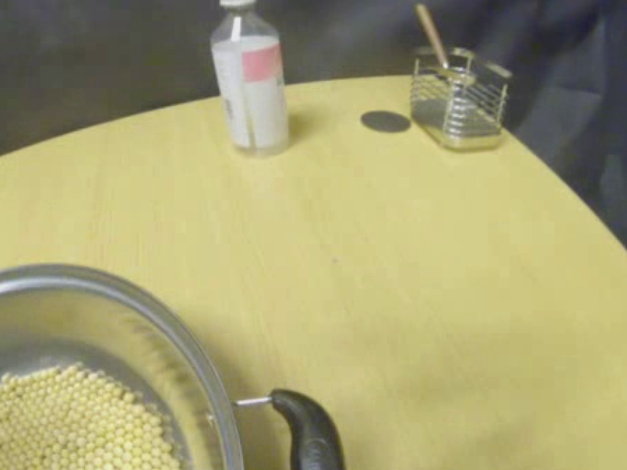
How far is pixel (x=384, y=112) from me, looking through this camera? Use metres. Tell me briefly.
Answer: The camera is separated from pixel (x=384, y=112) by 0.531 m.
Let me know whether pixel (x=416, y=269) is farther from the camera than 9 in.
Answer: yes
